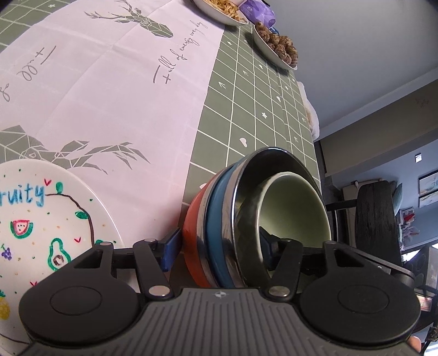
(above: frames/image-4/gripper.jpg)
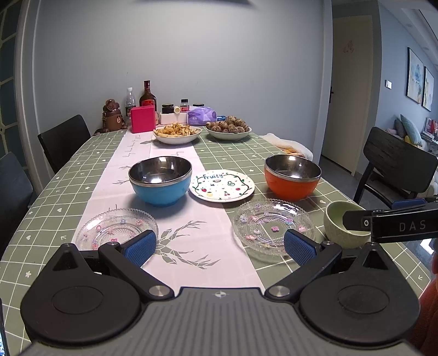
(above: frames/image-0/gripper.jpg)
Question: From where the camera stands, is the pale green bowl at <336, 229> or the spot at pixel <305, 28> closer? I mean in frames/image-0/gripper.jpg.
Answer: The pale green bowl at <336, 229>, by the look of it.

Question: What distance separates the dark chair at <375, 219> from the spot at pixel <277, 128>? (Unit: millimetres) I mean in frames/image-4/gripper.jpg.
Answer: About 677 millimetres apart.

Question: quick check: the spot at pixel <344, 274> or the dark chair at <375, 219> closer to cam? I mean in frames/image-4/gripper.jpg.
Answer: Looks like the spot at pixel <344, 274>.

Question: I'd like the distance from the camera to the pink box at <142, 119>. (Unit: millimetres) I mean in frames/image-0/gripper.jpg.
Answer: Roughly 886 millimetres from the viewpoint.

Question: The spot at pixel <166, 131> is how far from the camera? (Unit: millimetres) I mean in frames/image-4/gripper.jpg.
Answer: It's roughly 210 millimetres from the lens.

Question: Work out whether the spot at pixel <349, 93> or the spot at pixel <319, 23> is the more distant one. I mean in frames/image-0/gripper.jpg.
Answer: The spot at pixel <349, 93>, it's more distant.

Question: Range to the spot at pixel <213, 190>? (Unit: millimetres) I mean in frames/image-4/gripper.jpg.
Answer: About 126 millimetres.

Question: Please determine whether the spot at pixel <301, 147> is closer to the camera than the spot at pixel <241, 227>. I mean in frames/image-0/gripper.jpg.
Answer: No

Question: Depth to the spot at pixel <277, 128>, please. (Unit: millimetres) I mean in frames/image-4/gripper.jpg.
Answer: Approximately 370 millimetres.

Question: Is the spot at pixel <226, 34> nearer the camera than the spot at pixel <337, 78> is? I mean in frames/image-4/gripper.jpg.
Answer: Yes

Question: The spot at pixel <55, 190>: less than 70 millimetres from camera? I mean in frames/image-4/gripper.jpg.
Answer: No

